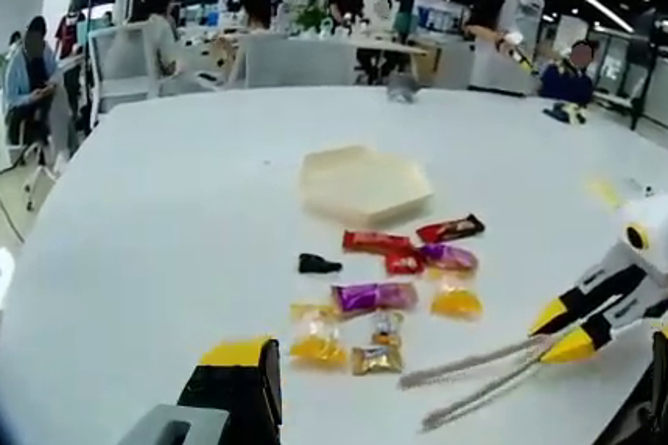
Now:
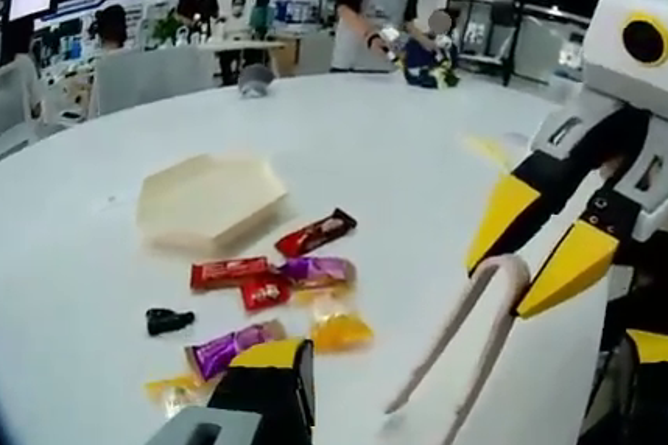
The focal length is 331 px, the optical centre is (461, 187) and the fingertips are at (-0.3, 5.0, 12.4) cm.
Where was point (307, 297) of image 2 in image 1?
[437, 274]
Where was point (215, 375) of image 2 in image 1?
[354, 310]
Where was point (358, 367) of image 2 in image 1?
[465, 331]
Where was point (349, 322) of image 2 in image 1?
[467, 297]
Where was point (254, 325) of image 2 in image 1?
[393, 283]
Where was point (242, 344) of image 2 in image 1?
[380, 293]
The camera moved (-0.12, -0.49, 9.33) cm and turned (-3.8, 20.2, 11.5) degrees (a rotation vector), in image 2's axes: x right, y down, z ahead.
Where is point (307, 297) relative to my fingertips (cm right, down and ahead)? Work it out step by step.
Same point in image 1: (437, 274)
Lens distortion: too large to triangulate
Depth by eye ~ 25.8 cm
Right of the camera ~ -13.6 cm
Down from the camera ~ 9.8 cm
Offset = (right, down, depth) - fingertips = (-13.6, 9.8, 25.8) - (-0.3, 5.0, 12.4) = (-13.3, 4.8, 13.4) cm
Would closing now pinch that exact spot? no
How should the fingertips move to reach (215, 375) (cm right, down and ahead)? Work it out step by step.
Same point in image 1: (354, 310)
Lens distortion: too large to triangulate
Depth by eye ~ 15.4 cm
Right of the camera ~ -17.2 cm
Down from the camera ~ 13.2 cm
Offset = (right, down, depth) - fingertips = (-17.2, 13.2, 15.4) - (-0.3, 5.0, 12.4) = (-16.9, 8.2, 3.0) cm
Would closing now pinch that exact spot? no
